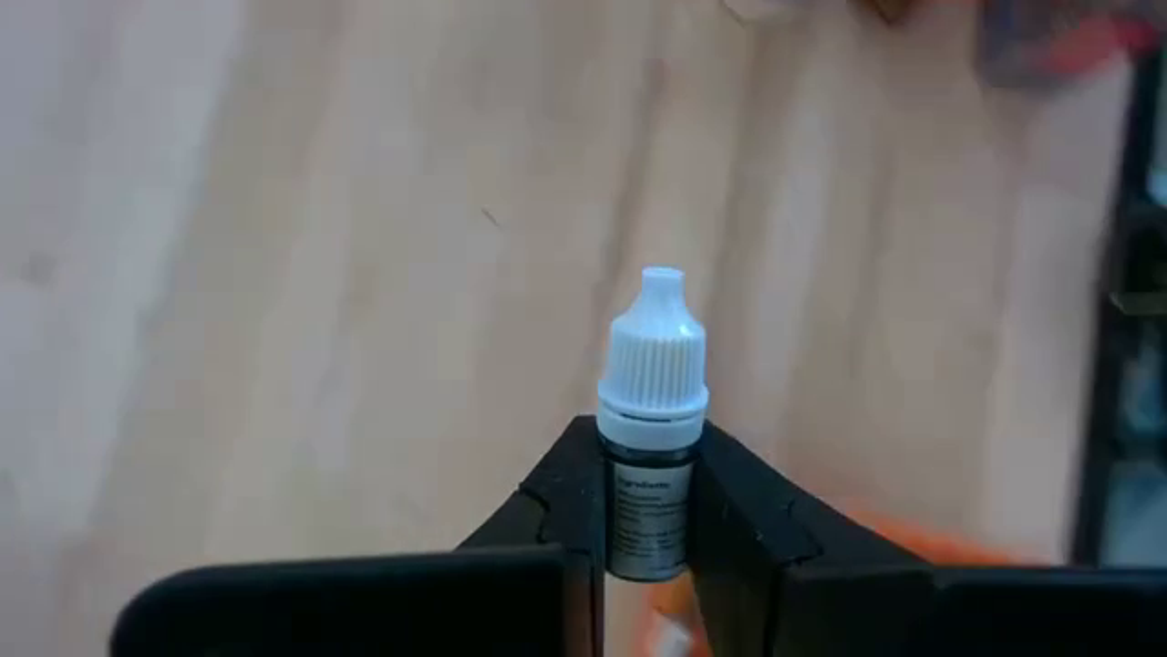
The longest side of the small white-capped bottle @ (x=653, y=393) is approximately 48 millimetres.
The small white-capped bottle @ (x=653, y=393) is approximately 16 millimetres in width.
